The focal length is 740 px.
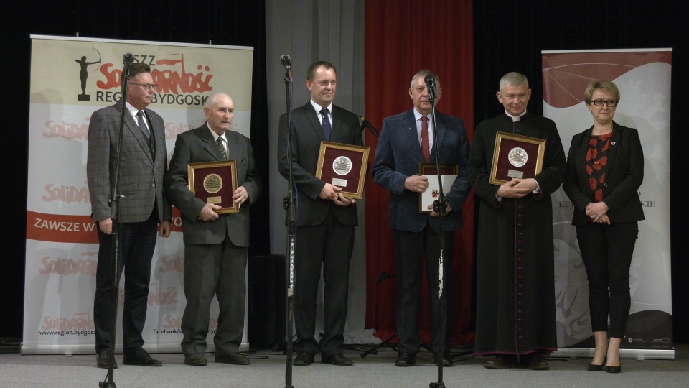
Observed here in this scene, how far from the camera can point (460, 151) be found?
4934 mm

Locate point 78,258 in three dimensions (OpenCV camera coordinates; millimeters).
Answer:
(-1897, 458, 5270)

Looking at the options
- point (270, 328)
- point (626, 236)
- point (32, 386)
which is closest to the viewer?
point (32, 386)

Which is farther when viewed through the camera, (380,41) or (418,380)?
(380,41)

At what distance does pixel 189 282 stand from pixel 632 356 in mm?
3083

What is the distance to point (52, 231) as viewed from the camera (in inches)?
207

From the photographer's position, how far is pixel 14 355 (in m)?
5.18

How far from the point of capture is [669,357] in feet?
16.8

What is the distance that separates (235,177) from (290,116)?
4.84ft

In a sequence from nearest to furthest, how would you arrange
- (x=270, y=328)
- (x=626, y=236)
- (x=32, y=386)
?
1. (x=32, y=386)
2. (x=626, y=236)
3. (x=270, y=328)

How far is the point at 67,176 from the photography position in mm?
5258

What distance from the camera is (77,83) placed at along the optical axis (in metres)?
5.29

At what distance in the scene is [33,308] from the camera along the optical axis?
17.0 feet

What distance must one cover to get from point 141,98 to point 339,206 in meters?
1.46

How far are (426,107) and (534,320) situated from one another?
1527mm

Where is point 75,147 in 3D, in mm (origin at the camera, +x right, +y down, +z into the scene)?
(-1923, -330, 5270)

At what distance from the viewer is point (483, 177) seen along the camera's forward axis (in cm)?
464

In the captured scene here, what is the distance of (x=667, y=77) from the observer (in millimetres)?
5281

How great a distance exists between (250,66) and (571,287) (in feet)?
9.35

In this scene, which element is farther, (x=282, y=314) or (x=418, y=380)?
(x=282, y=314)

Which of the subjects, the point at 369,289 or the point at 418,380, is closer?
the point at 418,380

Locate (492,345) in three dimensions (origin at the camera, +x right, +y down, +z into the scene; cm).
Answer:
(93, 95, 462)

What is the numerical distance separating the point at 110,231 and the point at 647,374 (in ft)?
11.2
